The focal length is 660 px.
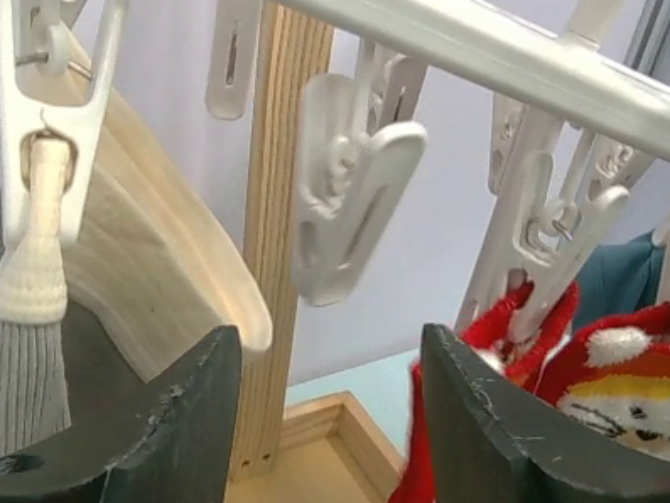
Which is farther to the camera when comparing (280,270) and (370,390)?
(370,390)

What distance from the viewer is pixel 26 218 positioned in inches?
4.93

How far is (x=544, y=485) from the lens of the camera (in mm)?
66

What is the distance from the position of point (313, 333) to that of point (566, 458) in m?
0.661

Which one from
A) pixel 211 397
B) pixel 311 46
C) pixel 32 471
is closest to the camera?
pixel 32 471

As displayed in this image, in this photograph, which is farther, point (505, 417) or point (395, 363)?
point (395, 363)

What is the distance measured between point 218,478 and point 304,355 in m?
0.621

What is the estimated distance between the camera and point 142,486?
0.076 meters

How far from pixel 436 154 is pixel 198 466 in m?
0.628

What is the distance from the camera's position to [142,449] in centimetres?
8.1

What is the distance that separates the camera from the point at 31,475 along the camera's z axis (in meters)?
0.070

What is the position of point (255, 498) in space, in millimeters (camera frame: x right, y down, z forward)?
(-75, 226, 601)

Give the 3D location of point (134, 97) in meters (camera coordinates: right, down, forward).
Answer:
(-0.149, -0.114, 0.484)

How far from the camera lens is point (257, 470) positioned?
0.620m

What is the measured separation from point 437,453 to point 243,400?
0.456 m

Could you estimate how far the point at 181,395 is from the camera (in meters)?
0.102

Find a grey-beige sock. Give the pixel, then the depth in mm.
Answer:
(29, 363), 123 mm

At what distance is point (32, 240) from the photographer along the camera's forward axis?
0.402 feet
